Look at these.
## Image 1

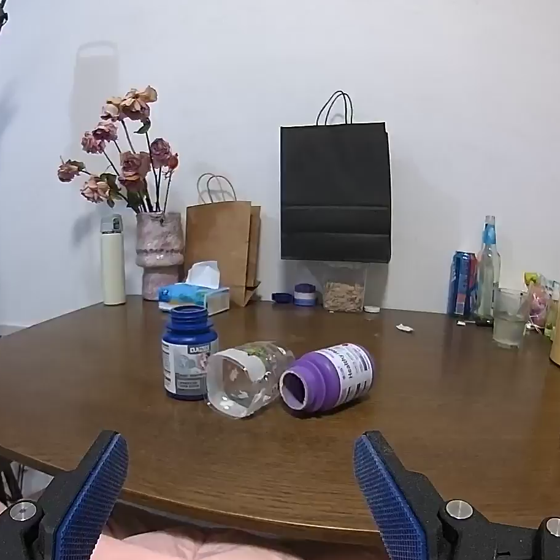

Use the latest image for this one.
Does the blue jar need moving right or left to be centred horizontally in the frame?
right
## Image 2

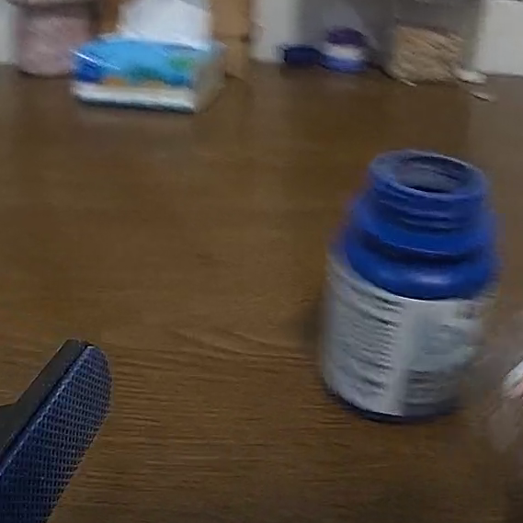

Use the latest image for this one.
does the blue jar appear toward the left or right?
right
